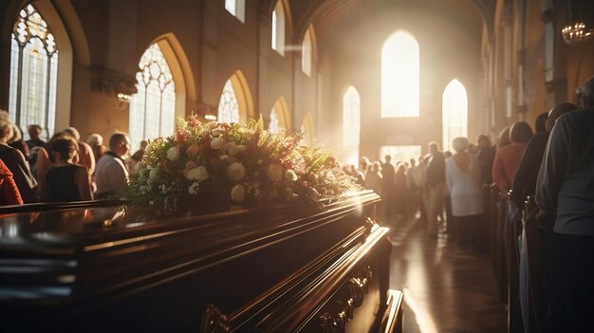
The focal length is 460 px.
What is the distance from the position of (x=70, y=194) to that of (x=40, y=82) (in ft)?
13.6

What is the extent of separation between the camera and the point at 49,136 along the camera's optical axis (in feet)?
22.7

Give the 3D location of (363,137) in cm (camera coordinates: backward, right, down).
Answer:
(-2062, 298, -131)

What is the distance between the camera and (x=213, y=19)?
10.4 m

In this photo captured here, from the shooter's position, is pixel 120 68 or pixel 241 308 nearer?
pixel 241 308

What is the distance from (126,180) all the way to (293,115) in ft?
46.0

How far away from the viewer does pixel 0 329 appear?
62 centimetres

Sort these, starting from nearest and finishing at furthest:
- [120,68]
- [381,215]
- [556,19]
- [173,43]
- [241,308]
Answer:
[241,308]
[556,19]
[120,68]
[173,43]
[381,215]

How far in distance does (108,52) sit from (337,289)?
6.70 meters

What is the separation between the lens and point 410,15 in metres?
19.8

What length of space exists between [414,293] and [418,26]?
58.0 ft

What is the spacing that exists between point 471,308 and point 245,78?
9.65m

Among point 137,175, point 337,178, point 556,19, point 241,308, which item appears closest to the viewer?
point 241,308

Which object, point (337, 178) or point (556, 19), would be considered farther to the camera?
point (556, 19)

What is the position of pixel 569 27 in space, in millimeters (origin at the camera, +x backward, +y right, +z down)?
(-4883, 2880, -1462)

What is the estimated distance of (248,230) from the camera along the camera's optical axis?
108 centimetres

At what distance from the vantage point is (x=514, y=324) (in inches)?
115

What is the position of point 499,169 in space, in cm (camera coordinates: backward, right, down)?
(-473, 207, 3)

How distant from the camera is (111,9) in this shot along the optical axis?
716 centimetres

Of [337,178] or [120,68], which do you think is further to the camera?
[120,68]

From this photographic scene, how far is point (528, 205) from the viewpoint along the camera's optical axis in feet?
8.54

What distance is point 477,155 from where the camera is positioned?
6.91 meters

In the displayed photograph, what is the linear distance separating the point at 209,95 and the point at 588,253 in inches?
350
